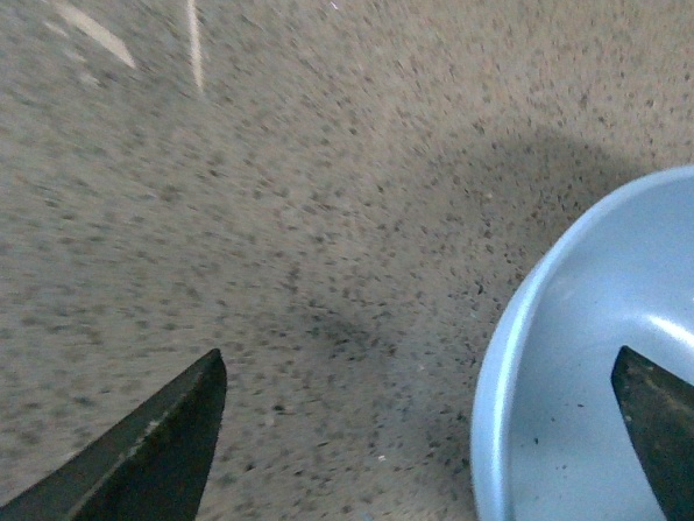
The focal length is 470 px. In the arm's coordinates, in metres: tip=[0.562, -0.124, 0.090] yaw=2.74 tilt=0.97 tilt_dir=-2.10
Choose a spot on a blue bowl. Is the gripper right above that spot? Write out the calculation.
Blue bowl: pixel (645, 276)
Going straight down, the gripper lands at: (378, 392)
Offset right in the image ≈ 0.075 m
Offset up in the image ≈ 0.033 m
Image right, in the arm's axes = (cos(yaw), sin(yaw)) = (cos(2.74), sin(2.74)) = (-0.920, 0.391)
Image up, in the arm's axes = (-sin(yaw), cos(yaw)) = (-0.391, -0.920)
Move = offset right · image right + offset up · image up = 0.075 · (-0.920, 0.391) + 0.033 · (-0.391, -0.920) = (-0.082, -0.001) m
Goal = tip + move = (0.562, -0.124) + (-0.082, -0.001) = (0.480, -0.125) m
Length of the move = √((-0.082)² + (-0.001)²) = 0.082 m
Lined up (within 0.02 m)? 0.082 ≥ 0.02, so no
